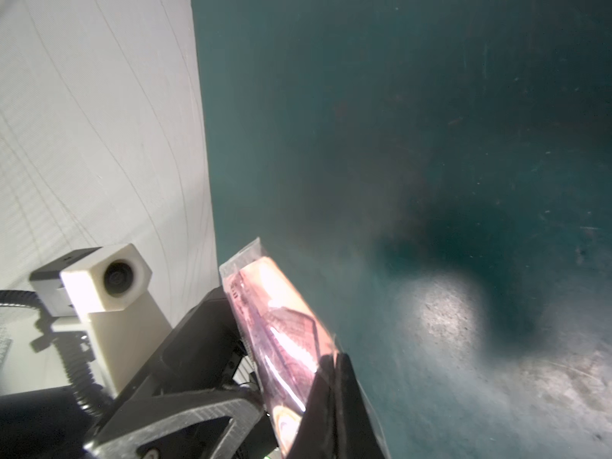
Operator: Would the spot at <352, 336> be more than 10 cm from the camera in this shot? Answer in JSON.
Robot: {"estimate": true}
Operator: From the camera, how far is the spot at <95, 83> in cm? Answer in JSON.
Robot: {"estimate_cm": 45}
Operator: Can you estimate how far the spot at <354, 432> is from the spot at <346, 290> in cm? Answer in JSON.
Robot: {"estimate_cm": 20}
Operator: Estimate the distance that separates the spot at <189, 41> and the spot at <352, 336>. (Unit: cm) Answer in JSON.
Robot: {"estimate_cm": 56}
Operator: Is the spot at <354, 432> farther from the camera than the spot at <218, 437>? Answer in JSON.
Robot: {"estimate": false}
